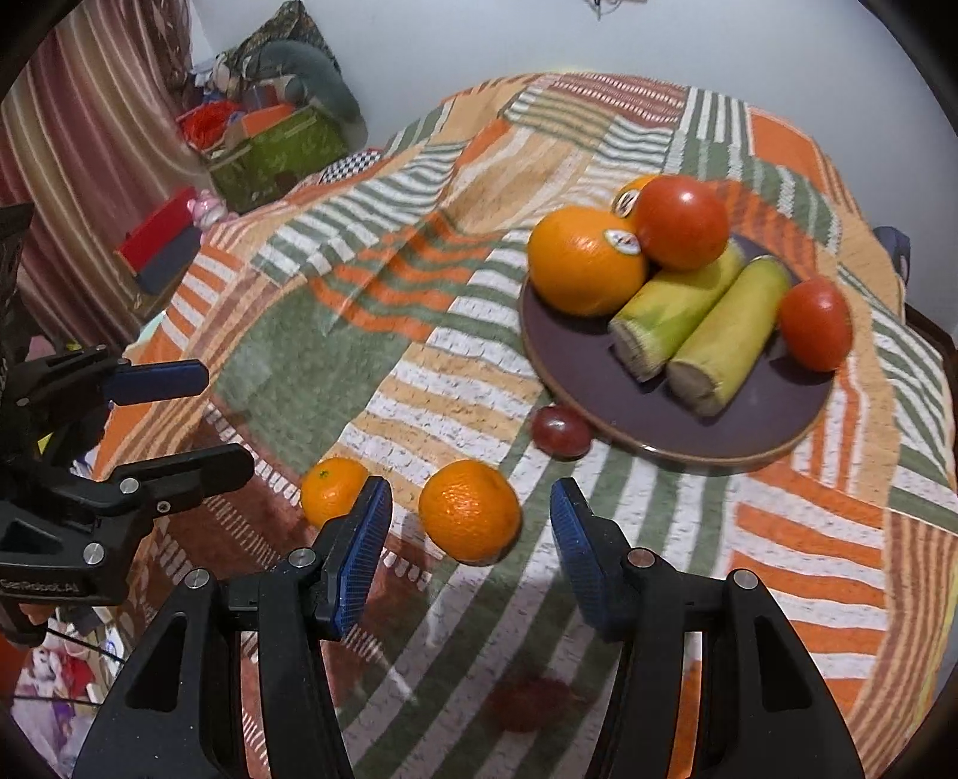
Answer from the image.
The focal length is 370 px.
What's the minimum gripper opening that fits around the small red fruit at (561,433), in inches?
approx. 1.1 in
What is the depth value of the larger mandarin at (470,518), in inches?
approx. 4.7 in
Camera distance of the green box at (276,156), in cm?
approx. 101.7 cm
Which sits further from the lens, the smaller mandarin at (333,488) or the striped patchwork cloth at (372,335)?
the striped patchwork cloth
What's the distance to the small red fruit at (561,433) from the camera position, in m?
approx. 0.151 m
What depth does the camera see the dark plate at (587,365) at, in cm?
approx. 17.9 cm
